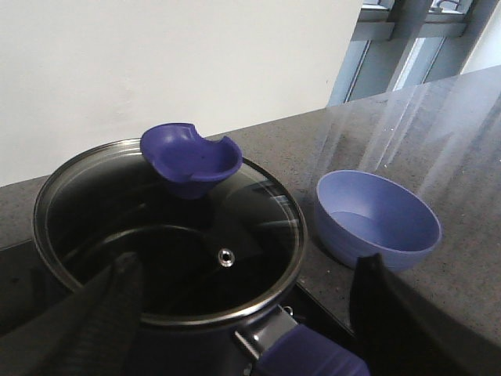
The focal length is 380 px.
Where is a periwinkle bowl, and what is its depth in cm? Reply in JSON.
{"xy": [368, 215], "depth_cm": 51.0}
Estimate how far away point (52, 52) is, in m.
0.401
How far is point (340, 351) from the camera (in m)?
0.194
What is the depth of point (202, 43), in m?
0.537
